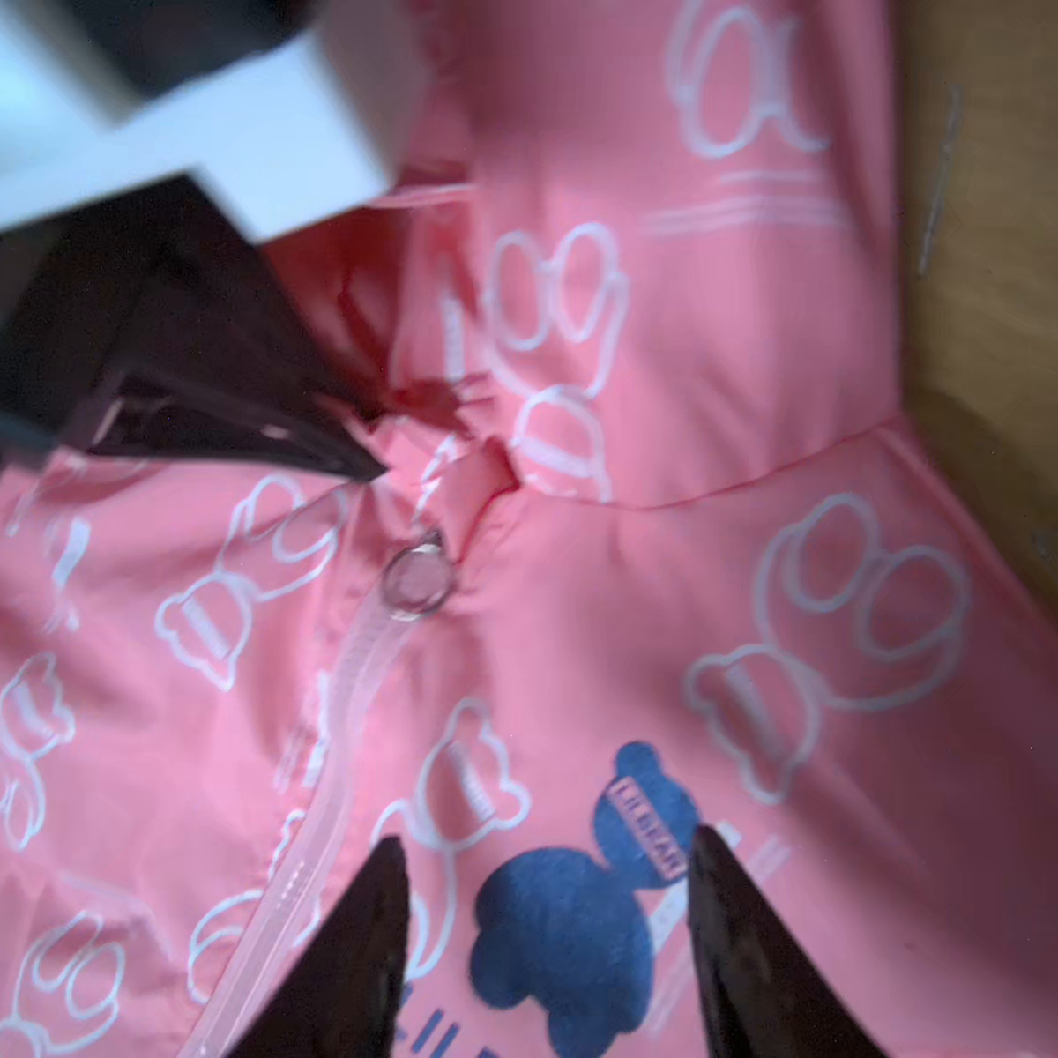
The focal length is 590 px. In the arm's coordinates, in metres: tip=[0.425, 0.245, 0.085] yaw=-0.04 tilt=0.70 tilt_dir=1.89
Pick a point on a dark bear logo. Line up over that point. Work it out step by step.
Dark bear logo: at (582, 914)
Going straight down, the gripper lands at: (594, 782)
Error right in the image ≈ -0.004 m
Error up in the image ≈ -0.029 m
Image right, in the arm's axes = (cos(yaw), sin(yaw)) = (cos(-0.04), sin(-0.04)) = (0.999, -0.040)
Image up, in the arm's axes = (-sin(yaw), cos(yaw)) = (0.040, 0.999)
Move = error right × image right + error up × image up = -0.004 × (0.999, -0.040) + (-0.029) × (0.040, 0.999) = (-0.005, -0.029) m
Target = tip + move = (0.425, 0.245) + (-0.005, -0.029) = (0.420, 0.216) m
Length of the move = √((-0.005)² + (-0.029)²) = 0.029 m
Lined up before the move (within 0.02 m)? 0.029 ≥ 0.02, so no
